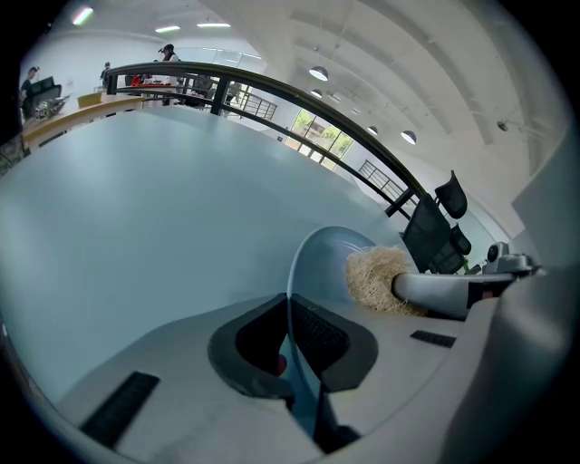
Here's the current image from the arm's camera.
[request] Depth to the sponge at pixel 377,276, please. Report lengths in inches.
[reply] Around 4.5 inches.
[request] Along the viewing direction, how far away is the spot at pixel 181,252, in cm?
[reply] Around 10.4 centimetres.
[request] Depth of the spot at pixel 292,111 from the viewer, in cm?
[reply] Around 489.6 centimetres.
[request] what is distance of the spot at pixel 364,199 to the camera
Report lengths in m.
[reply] Around 0.551 metres.
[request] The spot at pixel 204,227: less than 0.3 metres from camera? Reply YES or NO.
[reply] YES.
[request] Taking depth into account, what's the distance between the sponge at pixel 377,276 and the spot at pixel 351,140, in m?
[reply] Around 6.874 metres.
